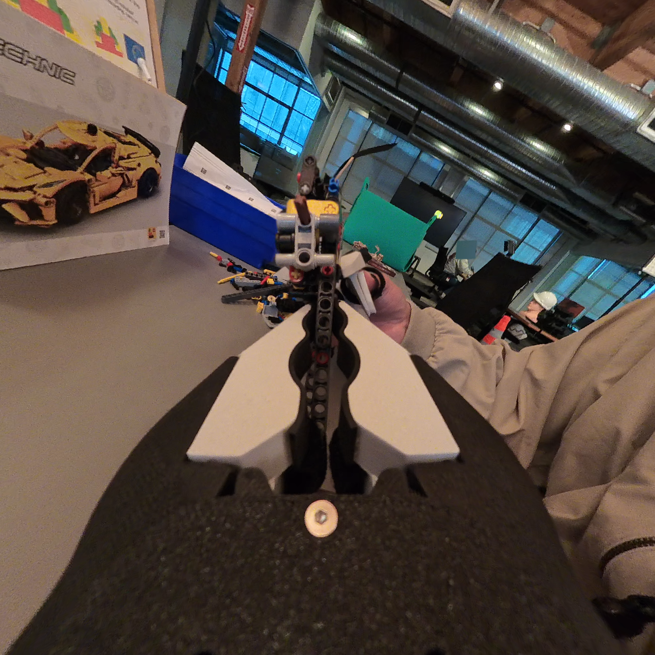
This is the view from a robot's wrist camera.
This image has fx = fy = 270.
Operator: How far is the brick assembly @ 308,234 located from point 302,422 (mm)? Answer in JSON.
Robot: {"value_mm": 77}
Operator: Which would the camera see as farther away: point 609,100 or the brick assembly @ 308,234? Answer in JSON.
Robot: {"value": "point 609,100"}
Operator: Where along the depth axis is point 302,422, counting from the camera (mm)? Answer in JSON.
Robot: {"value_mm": 72}
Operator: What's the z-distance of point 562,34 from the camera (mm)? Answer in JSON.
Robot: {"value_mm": 2828}
